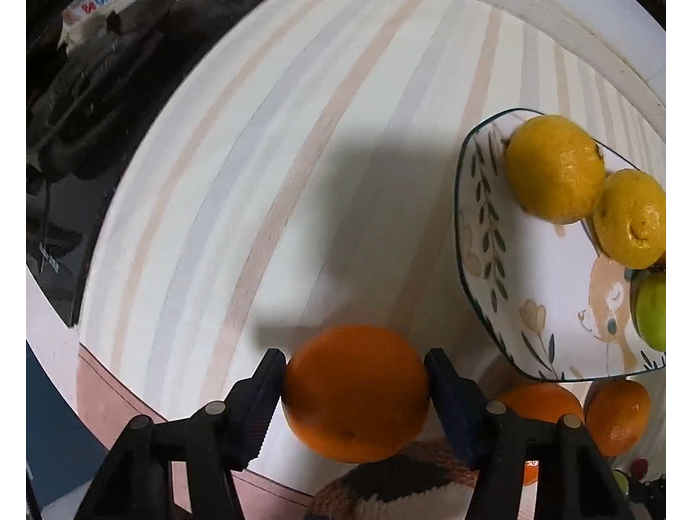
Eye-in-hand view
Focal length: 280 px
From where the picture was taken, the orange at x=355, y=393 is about 8.8 centimetres away.
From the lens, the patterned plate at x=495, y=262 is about 12.9 centimetres away.
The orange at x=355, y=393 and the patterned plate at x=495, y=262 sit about 9.6 centimetres from each other.
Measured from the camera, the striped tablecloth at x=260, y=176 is 15.3 centimetres away.
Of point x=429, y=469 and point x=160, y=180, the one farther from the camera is point x=160, y=180.
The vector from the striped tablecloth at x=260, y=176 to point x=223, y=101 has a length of 7.7 centimetres.
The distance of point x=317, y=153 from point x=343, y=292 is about 8.1 centimetres.
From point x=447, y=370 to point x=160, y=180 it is 20.4 centimetres.
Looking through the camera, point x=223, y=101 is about 16.3 centimetres away.
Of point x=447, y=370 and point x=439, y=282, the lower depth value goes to point x=447, y=370.
